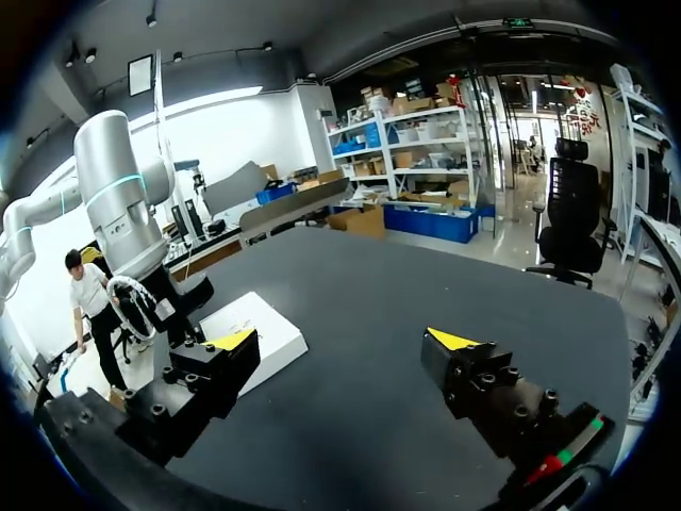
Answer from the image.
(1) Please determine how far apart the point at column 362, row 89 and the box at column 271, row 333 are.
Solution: The distance is about 391.6cm.
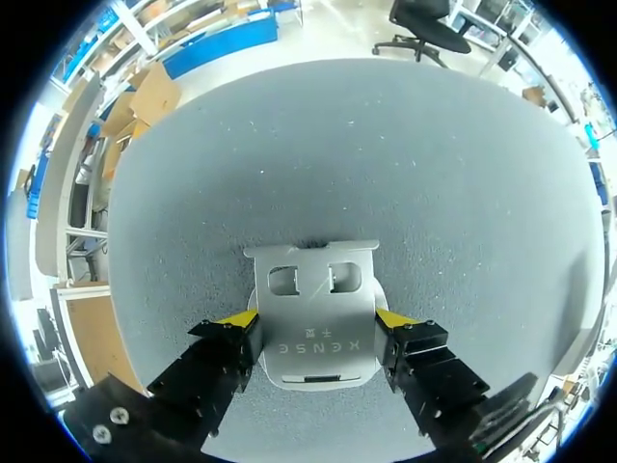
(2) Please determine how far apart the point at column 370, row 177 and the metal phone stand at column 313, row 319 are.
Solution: The distance is about 9.1cm.
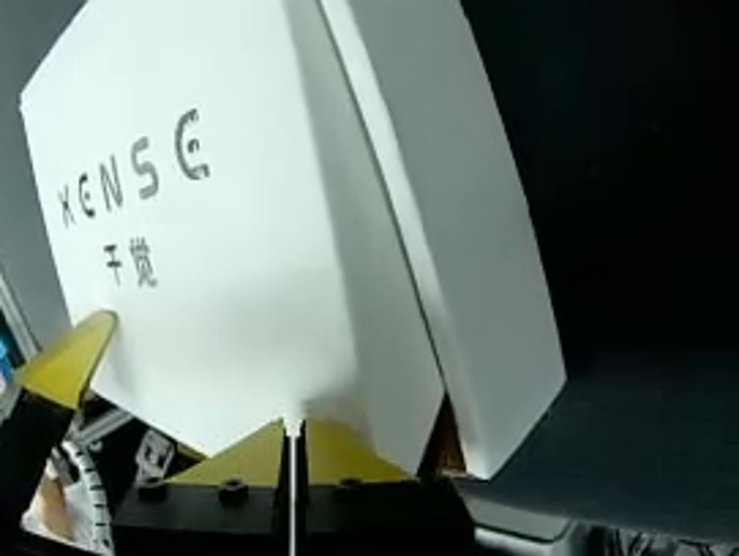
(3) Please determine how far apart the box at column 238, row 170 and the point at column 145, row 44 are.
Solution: The distance is about 4.1cm.
